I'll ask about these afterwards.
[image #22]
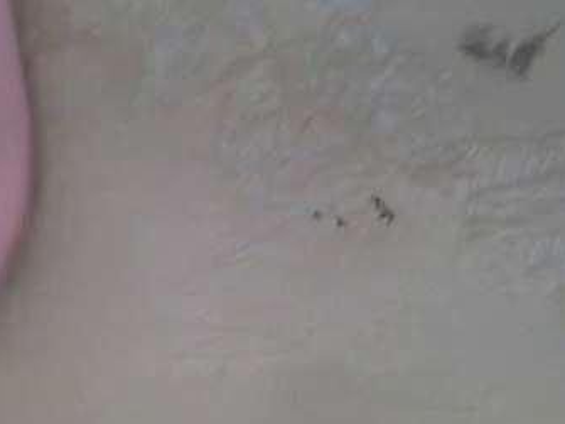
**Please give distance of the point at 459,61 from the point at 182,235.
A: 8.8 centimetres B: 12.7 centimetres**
B

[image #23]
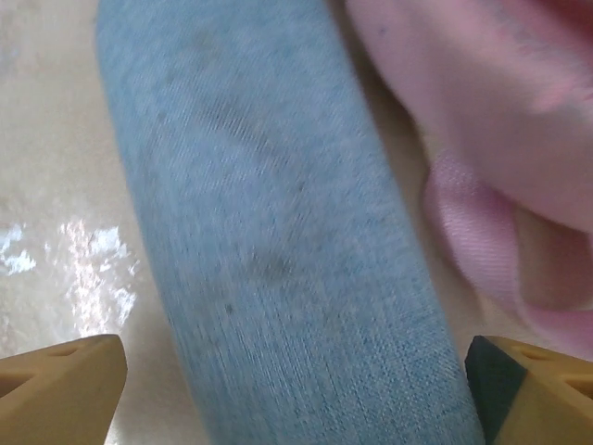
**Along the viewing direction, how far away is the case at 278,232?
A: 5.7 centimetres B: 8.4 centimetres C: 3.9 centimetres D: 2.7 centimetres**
B

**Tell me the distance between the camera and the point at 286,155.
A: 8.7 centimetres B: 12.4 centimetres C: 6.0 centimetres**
A

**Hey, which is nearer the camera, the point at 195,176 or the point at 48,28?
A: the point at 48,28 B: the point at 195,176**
B

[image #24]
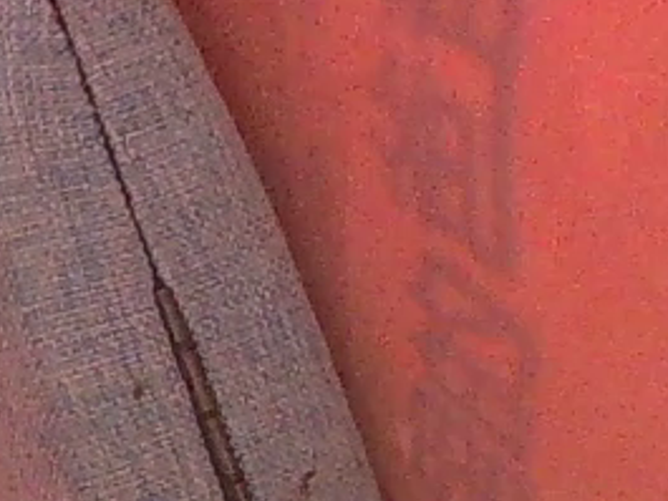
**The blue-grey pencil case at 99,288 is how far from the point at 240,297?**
1.3 centimetres

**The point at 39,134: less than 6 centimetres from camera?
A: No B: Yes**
A

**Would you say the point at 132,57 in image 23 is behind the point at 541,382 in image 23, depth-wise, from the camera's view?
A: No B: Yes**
B

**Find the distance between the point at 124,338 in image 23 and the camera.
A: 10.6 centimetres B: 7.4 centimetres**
A

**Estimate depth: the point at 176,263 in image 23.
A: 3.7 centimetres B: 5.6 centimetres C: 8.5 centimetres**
C

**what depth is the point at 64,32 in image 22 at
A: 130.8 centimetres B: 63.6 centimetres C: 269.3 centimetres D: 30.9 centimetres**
D

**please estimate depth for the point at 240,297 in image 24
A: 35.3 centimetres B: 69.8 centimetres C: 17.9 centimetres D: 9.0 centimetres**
D

